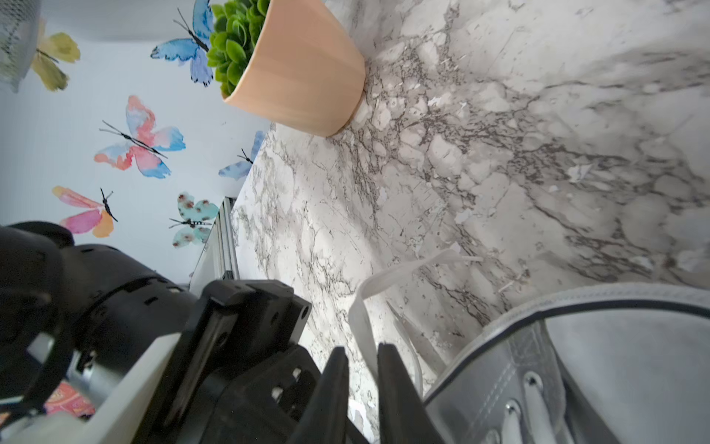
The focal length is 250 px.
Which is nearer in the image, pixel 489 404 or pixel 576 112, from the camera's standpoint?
pixel 489 404

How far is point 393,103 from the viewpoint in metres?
0.255

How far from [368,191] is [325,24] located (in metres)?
0.154

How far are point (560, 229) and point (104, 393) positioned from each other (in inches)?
8.91

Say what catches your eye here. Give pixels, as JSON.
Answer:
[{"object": "white flat lace", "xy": [384, 276]}]

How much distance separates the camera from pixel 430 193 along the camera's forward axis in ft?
0.665

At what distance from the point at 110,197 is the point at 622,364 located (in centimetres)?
75.4

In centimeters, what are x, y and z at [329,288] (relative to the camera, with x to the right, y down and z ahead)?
(-2.9, 6.9, 27.2)

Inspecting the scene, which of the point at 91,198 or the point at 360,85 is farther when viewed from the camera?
the point at 91,198

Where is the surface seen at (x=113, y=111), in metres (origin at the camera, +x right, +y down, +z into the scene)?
(-0.438, -0.182, 0.446)

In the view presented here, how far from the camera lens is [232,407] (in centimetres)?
8.7

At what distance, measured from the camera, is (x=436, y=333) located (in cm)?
17.8

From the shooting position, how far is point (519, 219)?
154 millimetres

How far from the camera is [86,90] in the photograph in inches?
16.32

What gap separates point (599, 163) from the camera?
0.132m

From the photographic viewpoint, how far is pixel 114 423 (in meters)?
0.078

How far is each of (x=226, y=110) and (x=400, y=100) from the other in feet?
1.403

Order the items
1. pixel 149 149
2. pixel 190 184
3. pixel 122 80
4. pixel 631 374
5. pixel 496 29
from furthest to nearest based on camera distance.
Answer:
pixel 190 184
pixel 149 149
pixel 122 80
pixel 496 29
pixel 631 374
